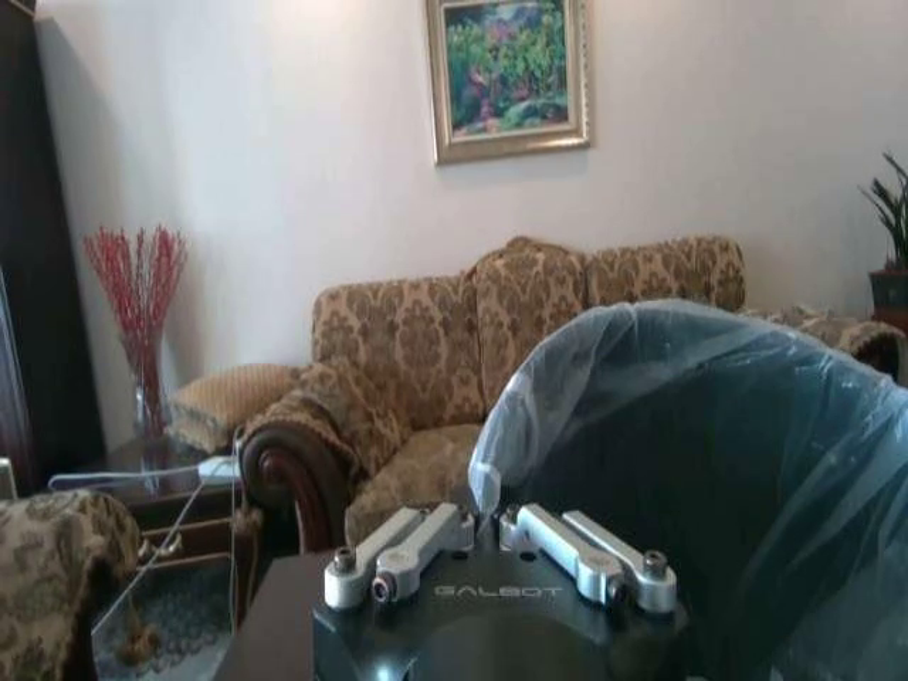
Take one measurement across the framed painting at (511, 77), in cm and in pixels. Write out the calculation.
Physical size: about 78.1 cm
Opposite edges: (432, 81), (586, 75)
Size in pixels = sqrt((586 - 432)^2 + (81 - 75)^2) = 154 px
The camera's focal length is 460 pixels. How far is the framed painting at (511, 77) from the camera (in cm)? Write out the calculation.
Distance from the camera = focal length * physical size / size in pixels = 460 * 78.1 / 154 = 233.3 cm
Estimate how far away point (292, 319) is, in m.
2.34
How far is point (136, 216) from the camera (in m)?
2.26
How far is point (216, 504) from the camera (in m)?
1.57
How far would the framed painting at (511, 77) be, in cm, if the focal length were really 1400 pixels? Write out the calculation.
Distance from the camera = focal length * physical size / size in pixels = 1400 * 78.1 / 154 = 710.0 cm
